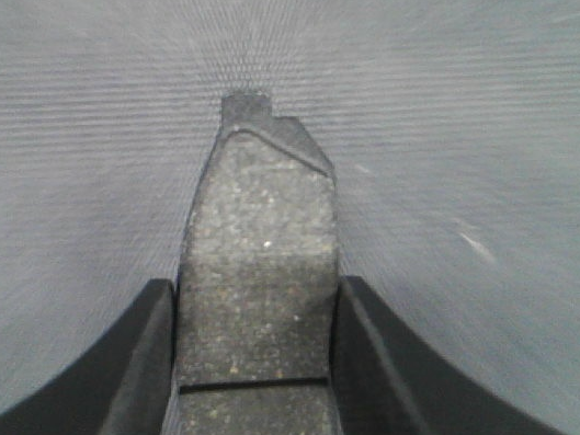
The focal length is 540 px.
The point at [27, 221] sits 0.168 metres from the camera.
The depth at the point at [564, 130] is 0.178 metres.
The depth of the point at [42, 60] is 0.167 metres.
The z-distance from the camera to the point at [453, 245] is 0.177 metres.
Seen from the camera, the point at [549, 217] lies at a depth of 0.178 metres.
The range from the camera to the point at [559, 328] is 0.179 metres.
Measured from the camera, the point at [143, 193] is 0.170 metres away.
